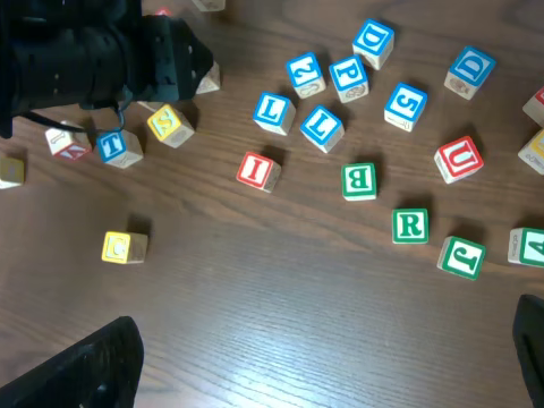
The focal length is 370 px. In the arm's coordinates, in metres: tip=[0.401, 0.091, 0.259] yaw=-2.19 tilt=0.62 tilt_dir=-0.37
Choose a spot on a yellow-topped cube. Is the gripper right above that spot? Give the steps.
Yellow-topped cube: at (171, 128)
Going straight down, the gripper lands at: (364, 285)
Error right in the picture ≈ -0.194 m
Error up in the picture ≈ 0.157 m
Picture right, in the arm's axes = (cos(yaw), sin(yaw)) = (cos(-2.19), sin(-2.19)) = (-0.580, -0.814)
Picture up, in the arm's axes = (-sin(yaw), cos(yaw)) = (0.814, -0.580)
Move = error right × picture right + error up × picture up = -0.194 × (-0.580, -0.814) + 0.157 × (0.814, -0.580) = (0.240, 0.067) m
Goal = tip + move = (0.401, 0.091) + (0.240, 0.067) = (0.641, 0.158) m
Distance to move = √(0.240² + 0.067²) = 0.249 m
Lined up (within 0.02 m)? 0.249 ≥ 0.02, so no
